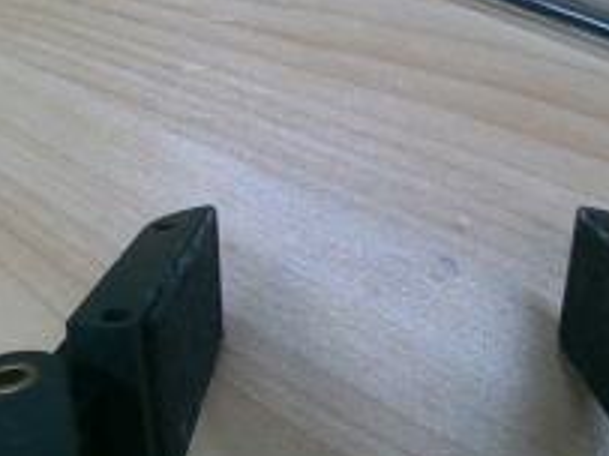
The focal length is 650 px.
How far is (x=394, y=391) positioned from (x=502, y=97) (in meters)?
0.064

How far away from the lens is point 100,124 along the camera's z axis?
5.14 inches

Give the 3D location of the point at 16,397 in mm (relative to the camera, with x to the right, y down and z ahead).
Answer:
(-27, 16, 62)

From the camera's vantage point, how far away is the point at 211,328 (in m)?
0.096

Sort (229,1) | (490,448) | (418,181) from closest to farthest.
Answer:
(490,448), (418,181), (229,1)

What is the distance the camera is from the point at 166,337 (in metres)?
0.071

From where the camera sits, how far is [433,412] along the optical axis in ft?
0.325

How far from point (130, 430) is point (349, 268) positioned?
0.173 feet

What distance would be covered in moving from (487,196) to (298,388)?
0.160 ft

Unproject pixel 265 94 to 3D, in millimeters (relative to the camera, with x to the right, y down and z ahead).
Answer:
(-8, -27, 132)

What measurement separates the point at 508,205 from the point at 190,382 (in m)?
0.067

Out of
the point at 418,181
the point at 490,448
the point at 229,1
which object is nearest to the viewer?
the point at 490,448

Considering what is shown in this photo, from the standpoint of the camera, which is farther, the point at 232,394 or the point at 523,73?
the point at 523,73

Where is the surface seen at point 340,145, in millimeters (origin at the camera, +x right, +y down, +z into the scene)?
(7, -16, 125)

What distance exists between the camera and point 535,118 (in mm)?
126

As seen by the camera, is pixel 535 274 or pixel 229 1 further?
pixel 229 1

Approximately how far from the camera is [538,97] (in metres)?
0.128

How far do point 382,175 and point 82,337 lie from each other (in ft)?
0.228

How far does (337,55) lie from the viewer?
13.6 centimetres

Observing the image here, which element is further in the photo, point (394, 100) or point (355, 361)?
point (394, 100)

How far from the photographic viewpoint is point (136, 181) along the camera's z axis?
0.123 m

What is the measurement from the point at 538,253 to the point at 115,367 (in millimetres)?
75

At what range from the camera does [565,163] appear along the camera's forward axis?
0.120 meters
